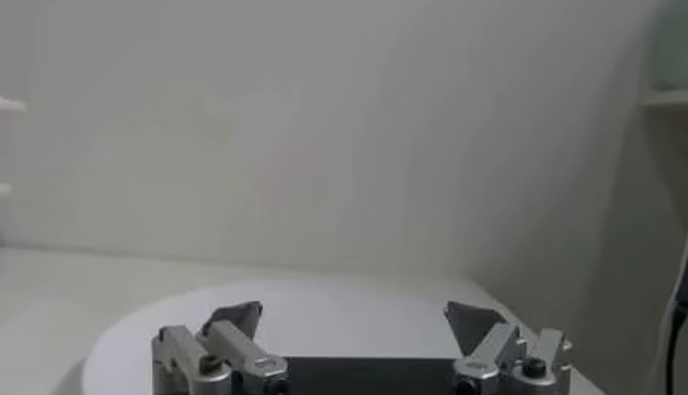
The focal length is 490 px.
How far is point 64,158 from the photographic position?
613 millimetres

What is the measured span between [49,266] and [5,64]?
26.0 cm

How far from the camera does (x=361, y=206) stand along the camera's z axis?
670mm

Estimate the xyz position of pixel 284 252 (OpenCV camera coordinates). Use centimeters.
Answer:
(-8.2, 7.5, 66.6)

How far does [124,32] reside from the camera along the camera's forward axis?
0.599 m

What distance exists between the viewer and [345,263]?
0.680 metres

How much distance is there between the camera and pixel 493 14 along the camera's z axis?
646 millimetres

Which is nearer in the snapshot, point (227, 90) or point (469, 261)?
point (227, 90)

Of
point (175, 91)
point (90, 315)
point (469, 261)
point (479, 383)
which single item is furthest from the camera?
point (469, 261)

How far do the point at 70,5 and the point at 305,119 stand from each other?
320 mm

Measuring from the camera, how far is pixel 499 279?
0.714 meters

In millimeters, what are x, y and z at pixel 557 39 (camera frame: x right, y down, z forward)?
(288, -214, 664)

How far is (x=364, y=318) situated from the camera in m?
0.502

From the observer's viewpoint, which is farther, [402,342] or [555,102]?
[555,102]

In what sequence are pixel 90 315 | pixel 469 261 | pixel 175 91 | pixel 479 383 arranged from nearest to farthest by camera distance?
pixel 479 383
pixel 90 315
pixel 175 91
pixel 469 261

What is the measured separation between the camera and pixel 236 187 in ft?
2.109

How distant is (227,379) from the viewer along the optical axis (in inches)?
5.50

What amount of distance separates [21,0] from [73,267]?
33.4 centimetres

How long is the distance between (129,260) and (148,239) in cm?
3.7

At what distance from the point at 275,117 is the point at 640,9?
20.45 inches

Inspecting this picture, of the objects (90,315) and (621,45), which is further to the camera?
(621,45)

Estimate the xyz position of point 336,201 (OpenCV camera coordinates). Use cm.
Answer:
(-1.1, 0.6, 66.4)

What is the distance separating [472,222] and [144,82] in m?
0.478
